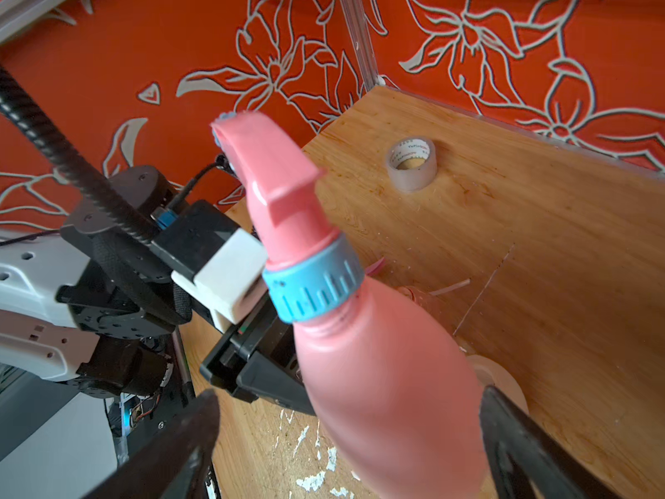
(1) Compute the depth of the point at (358,148) in camera coordinates. Report lengths in centimetres. Roughly is fine. Tell me briefly.
Solution: Around 65 cm.
(2) What distance separates the point at (358,148) from the point at (214,290) in centimetres? Roughly is fine. Tell me briefly.
Solution: My estimate is 58 cm.
(3) How far would I have to move to get from the point at (463,262) to the point at (584,98) in a straight line in centimetres? Roughly is fine. Tell me briefly.
Solution: 30 cm or so.
